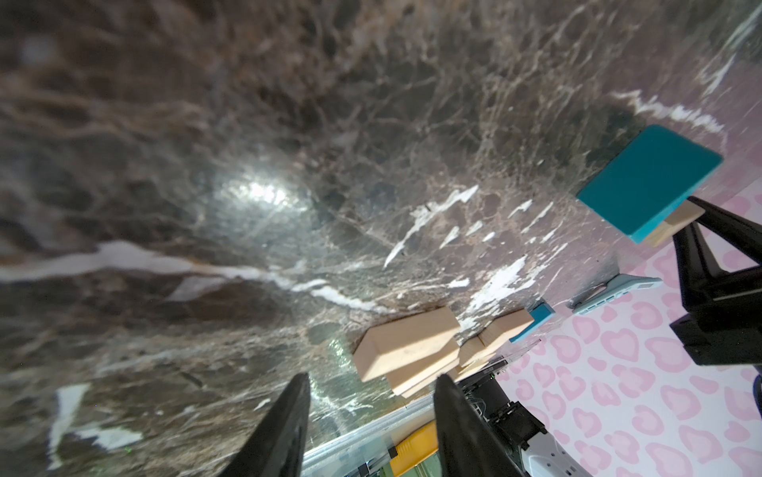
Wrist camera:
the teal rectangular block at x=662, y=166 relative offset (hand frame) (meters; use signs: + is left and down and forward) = [-0.128, -0.062, +0.056]
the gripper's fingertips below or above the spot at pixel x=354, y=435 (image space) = above
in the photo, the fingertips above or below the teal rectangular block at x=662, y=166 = below
